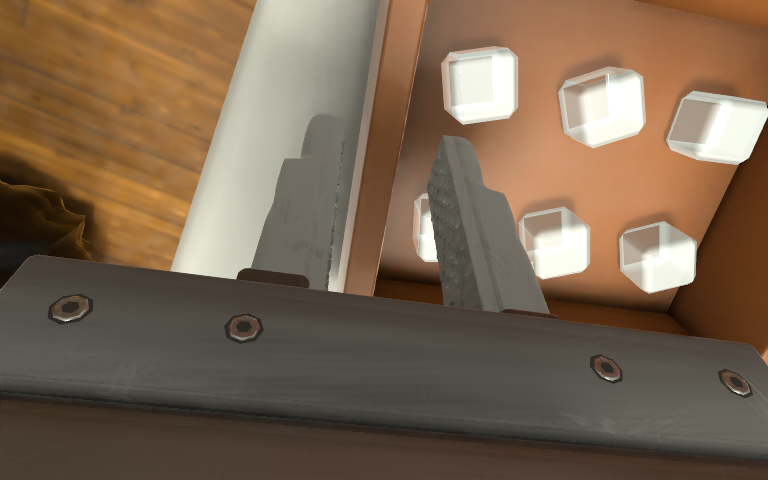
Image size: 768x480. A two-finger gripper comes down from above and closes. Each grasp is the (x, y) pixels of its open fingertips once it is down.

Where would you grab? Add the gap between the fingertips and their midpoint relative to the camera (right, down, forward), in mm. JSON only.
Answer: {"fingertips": [[416, 88], [530, 78]], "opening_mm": 49, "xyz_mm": [39, -67, 200]}

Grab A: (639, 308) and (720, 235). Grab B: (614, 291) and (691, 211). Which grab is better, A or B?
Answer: B

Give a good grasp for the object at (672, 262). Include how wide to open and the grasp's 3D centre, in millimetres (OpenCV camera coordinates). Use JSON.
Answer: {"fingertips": [[602, 287], [693, 208]], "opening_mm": 58, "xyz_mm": [135, 5, 239]}

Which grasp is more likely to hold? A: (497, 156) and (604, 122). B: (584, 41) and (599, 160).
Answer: B

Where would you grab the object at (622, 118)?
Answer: [[537, 121], [648, 86]]

